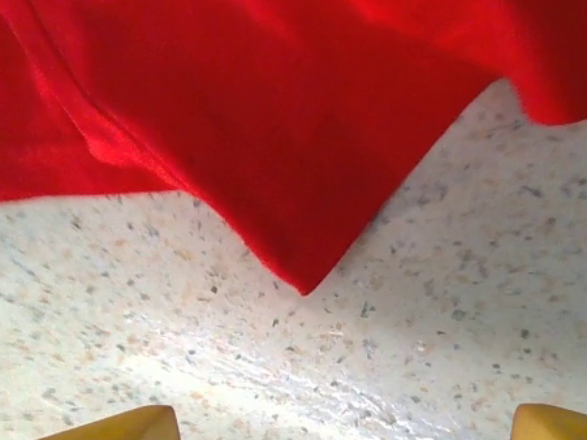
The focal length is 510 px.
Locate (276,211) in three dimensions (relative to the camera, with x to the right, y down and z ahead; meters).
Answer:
(-0.004, -0.002, 0.137)

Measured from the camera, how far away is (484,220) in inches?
5.20

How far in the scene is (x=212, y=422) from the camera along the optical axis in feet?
0.530

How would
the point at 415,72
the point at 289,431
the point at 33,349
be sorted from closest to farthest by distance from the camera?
the point at 415,72 < the point at 289,431 < the point at 33,349

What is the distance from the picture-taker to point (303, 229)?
0.137 meters

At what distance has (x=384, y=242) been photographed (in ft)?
0.464

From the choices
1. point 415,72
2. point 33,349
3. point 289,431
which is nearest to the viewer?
point 415,72

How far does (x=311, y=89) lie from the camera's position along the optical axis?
133 millimetres

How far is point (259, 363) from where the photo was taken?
0.509 feet

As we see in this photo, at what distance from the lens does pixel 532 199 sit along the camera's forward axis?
12.8 cm

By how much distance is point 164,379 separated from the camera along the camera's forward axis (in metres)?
0.167

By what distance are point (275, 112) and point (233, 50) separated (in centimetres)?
1.8

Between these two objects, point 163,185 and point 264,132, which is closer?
point 264,132

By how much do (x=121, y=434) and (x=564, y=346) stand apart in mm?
108

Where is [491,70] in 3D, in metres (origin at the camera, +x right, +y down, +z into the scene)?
(0.050, -0.038, 0.126)

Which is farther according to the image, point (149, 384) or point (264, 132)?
point (149, 384)

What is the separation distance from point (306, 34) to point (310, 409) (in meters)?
0.105

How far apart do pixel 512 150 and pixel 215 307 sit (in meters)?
0.098

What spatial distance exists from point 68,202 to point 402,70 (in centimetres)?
11.7

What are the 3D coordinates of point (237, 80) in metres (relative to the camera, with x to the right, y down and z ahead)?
(-0.014, -0.036, 0.133)

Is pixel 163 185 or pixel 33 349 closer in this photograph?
pixel 163 185

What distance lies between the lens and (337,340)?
0.147 metres

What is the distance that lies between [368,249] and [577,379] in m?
0.065
